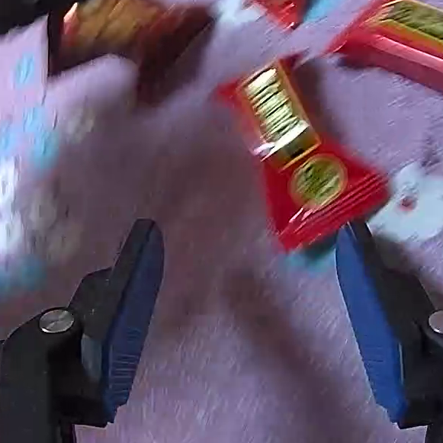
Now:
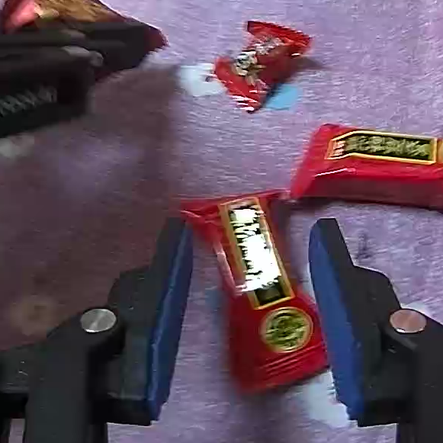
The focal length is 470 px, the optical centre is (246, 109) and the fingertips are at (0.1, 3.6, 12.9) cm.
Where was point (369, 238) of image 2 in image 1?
[434, 141]
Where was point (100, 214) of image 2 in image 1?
[163, 174]
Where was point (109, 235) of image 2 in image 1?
[173, 192]
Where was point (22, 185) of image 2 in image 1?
[92, 165]
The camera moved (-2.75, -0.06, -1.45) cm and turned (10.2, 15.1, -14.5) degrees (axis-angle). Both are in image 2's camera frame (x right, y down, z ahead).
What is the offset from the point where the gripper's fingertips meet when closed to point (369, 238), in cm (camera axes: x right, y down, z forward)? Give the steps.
Match in image 1: (434, 141)
Lens distortion: noticeable, but triangulation still works here
Without the rotation = (434, 141) rotated by (-10.2, -15.1, 14.5) degrees = (282, 252)
Shift in x = 282 - 369 = -87 px
Pixels from centre = 282 - 246 = 36 px
Depth = (focal length * move right - pixels from centre * move ahead) / shift = (470 * (-2.75) - 36 * (-1.45)) / (-87) = (-1292.5 - (-52.2)) / (-87) = -1240.3 / (-87) = 14.3 cm
Right of the camera ≈ 3.9 cm
Down from the camera ≈ 4.1 cm
From the fingertips = (right, down, depth) - fingertips = (3.9, 4.1, 14.3) - (0.1, 3.6, 12.9) = (3.8, 0.5, 1.4) cm
Between the fingers? maybe
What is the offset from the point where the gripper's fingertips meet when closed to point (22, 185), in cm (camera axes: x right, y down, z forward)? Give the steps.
Match in image 1: (92, 165)
Lens distortion: too large to triangulate
Depth by eye ≈ 18.0 cm
Right of the camera ≈ -9.4 cm
Down from the camera ≈ 3.2 cm
From the fingertips = (right, down, depth) - fingertips = (-9.4, 3.2, 18.0) - (0.1, 3.6, 12.9) = (-9.5, -0.4, 5.1) cm
Between the fingers? no
